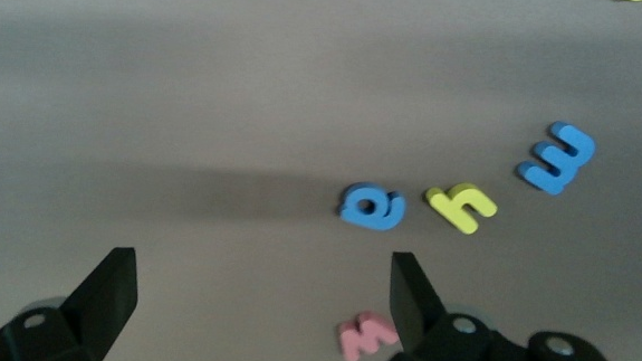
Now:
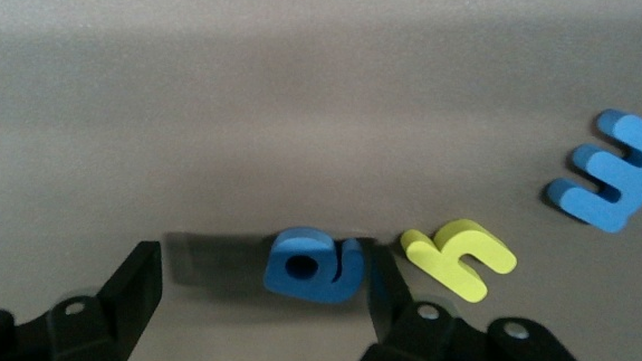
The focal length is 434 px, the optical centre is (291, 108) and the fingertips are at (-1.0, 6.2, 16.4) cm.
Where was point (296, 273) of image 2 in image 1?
[362, 210]
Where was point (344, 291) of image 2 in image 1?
[391, 221]
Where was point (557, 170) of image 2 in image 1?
[524, 155]
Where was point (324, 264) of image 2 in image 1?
[380, 205]
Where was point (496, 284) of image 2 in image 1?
[483, 223]
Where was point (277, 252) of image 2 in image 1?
[350, 197]
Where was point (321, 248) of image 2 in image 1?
[378, 196]
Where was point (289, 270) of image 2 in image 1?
[358, 209]
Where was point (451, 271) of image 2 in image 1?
[456, 213]
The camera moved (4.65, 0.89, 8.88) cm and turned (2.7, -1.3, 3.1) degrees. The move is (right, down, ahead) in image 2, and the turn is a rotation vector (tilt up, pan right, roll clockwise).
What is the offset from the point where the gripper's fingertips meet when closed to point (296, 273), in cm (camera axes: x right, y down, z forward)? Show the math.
Match in image 1: (362, 210)
Lens distortion: small
Without the rotation = (362, 210) rotated by (-2.7, 1.3, -3.1) degrees = (379, 228)
Shift in x = 379 - 296 = 83 px
Pixels from centre = 379 - 291 = 88 px
Depth = (focal length * move right - pixels from centre * move ahead) / shift = (434 * 4.65 - 88 * 8.88) / 83 = (2018.1 - 781.44) / 83 = 1236.66 / 83 = 14.9 cm
Right of the camera = (x - centre x) * depth / focal length = (296 - 291) * 14.9 / 434 = 0.2 cm
Down from the camera = (y - centre y) * depth / focal length = (273 - 108) * 14.9 / 434 = 5.7 cm
Offset = (right, down, depth) - fingertips = (0.2, 5.7, 14.9) - (-1.0, 6.2, 16.4) = (1.2, -0.5, -1.5) cm
Between the fingers? yes
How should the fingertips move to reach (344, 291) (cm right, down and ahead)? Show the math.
Match in image 1: (391, 221)
Lens distortion: small
Without the rotation = (391, 221) rotated by (-2.7, 1.3, -3.1) degrees = (409, 238)
Shift in x = 409 - 344 = 65 px
Pixels from centre = 409 - 291 = 118 px
Depth = (focal length * move right - pixels from centre * move ahead) / shift = (434 * 4.65 - 118 * 8.88) / 65 = (2018.1 - 1047.84) / 65 = 970.26 / 65 = 14.9 cm
Right of the camera = (x - centre x) * depth / focal length = (344 - 291) * 14.9 / 434 = 1.8 cm
Down from the camera = (y - centre y) * depth / focal length = (291 - 108) * 14.9 / 434 = 6.3 cm
Offset = (right, down, depth) - fingertips = (1.8, 6.3, 14.9) - (-1.0, 6.2, 16.4) = (2.8, 0.1, -1.5) cm
Between the fingers? maybe
